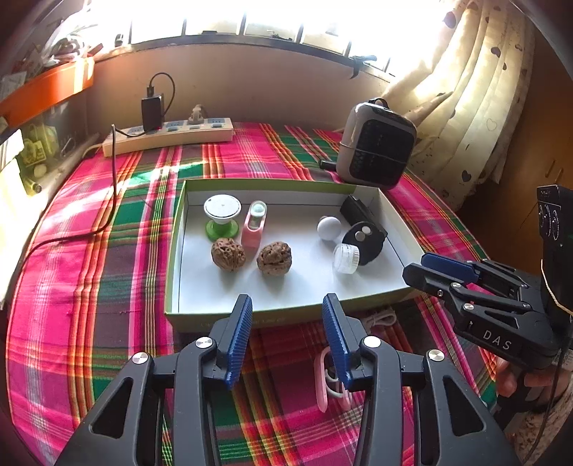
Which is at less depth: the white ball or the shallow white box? the shallow white box
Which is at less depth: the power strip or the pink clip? the pink clip
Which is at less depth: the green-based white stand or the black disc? the green-based white stand
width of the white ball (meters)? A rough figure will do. around 0.03m
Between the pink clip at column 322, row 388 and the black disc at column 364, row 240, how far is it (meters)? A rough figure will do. around 0.15m
